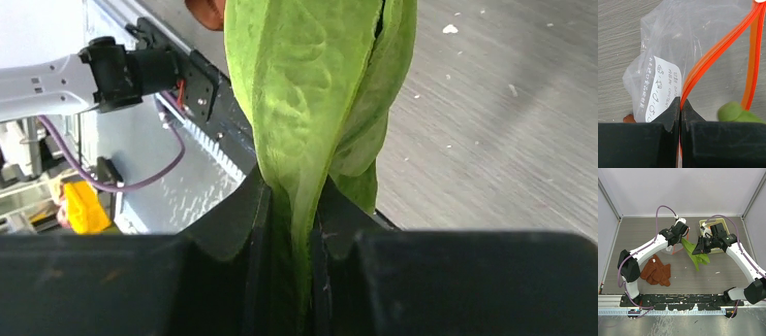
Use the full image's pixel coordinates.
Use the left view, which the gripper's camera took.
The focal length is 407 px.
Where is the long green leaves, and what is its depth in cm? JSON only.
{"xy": [301, 19], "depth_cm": 11.3}
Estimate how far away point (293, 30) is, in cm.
11.4
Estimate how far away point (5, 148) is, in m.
1.591
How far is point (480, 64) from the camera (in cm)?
30.5
